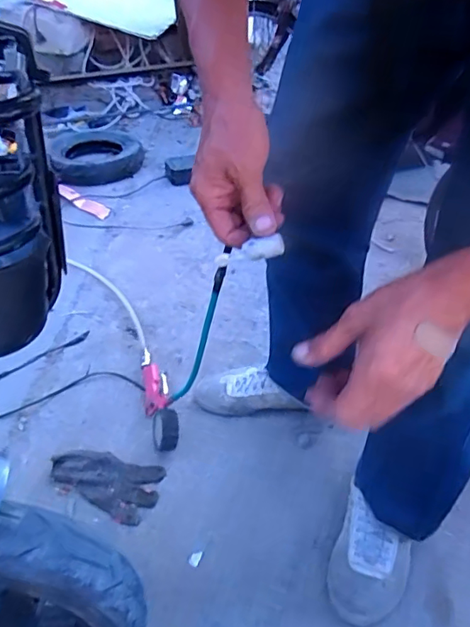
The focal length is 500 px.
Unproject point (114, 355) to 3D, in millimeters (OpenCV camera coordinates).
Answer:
(-251, 87, 1046)

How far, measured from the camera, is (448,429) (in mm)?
579

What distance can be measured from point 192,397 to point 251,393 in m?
0.121

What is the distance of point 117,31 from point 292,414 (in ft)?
5.853

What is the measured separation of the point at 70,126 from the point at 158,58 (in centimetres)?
48.6

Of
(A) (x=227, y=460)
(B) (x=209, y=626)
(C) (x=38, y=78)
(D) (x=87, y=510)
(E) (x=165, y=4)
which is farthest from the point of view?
(E) (x=165, y=4)

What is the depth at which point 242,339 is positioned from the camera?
1.105 metres

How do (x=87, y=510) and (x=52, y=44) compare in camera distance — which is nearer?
(x=87, y=510)

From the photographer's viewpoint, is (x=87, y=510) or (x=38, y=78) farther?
(x=38, y=78)

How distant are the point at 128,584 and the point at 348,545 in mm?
376

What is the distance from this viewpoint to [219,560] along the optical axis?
0.761 metres

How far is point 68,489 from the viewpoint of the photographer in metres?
0.821

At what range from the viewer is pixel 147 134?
6.246 ft

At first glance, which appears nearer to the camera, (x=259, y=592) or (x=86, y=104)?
(x=259, y=592)

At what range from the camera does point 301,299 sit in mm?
790

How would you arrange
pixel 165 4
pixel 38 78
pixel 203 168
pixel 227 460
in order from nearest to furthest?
1. pixel 203 168
2. pixel 227 460
3. pixel 38 78
4. pixel 165 4

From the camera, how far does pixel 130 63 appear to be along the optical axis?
6.476 feet

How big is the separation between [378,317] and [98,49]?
1.976 m

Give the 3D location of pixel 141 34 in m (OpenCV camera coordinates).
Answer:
(-0.386, -1.151, 2.011)

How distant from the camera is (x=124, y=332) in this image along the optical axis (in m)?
1.092

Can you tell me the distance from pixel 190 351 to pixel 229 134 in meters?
0.667

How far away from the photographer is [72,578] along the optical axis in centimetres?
45.0

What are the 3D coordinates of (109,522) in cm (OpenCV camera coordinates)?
(-19.4, 32.3, 78.5)
